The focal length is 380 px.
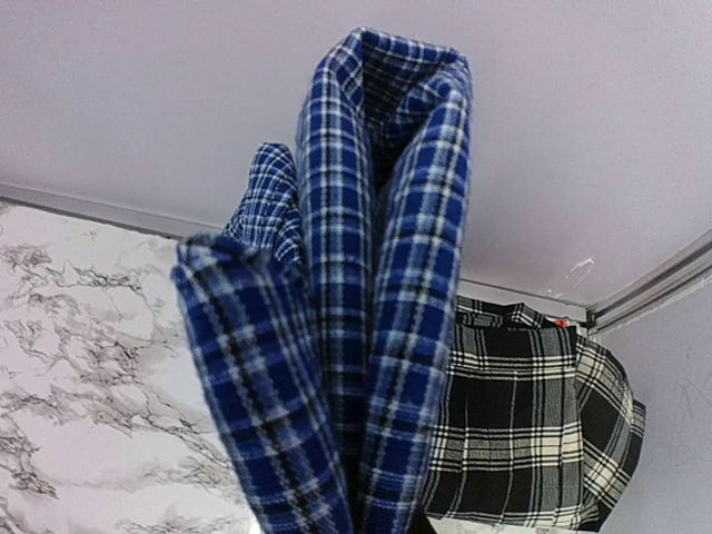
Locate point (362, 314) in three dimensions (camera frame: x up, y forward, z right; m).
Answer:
(-0.009, 0.067, 0.003)

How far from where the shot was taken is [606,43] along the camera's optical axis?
16.3cm

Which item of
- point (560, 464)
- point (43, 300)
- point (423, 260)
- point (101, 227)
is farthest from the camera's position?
point (101, 227)

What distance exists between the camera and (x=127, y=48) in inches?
8.71

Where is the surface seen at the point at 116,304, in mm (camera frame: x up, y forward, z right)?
(-44, 371, -255)

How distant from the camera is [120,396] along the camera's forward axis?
32.9cm

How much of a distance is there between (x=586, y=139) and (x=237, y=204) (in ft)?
1.06

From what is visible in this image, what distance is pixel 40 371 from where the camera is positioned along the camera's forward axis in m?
0.32

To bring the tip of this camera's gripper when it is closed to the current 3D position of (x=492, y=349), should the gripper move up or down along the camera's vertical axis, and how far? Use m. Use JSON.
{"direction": "down", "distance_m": 0.025}

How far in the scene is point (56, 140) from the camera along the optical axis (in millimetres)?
321

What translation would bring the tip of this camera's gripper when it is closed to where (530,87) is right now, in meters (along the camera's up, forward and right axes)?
(0.165, 0.114, 0.116)

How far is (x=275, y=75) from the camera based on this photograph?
0.24 m

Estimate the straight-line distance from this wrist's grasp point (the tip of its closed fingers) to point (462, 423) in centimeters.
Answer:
23.9

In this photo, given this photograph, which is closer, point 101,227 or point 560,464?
point 560,464

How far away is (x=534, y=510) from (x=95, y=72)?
537 millimetres

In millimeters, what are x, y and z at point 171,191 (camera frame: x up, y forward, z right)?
(78, 379, -188)

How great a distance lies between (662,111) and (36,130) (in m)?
0.57

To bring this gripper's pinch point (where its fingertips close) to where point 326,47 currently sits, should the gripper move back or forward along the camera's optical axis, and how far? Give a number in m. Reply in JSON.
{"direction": "forward", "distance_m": 0.119}

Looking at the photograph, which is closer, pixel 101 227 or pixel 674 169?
pixel 674 169

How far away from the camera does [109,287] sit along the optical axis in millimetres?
378

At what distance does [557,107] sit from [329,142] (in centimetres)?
21.5

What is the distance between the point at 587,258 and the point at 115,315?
0.51m

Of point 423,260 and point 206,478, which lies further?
point 206,478

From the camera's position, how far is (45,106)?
0.909 ft

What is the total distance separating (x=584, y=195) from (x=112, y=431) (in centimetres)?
49.2

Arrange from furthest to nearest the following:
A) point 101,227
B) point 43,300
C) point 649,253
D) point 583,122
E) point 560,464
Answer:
point 101,227
point 43,300
point 649,253
point 560,464
point 583,122

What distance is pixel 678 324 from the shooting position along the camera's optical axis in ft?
1.05
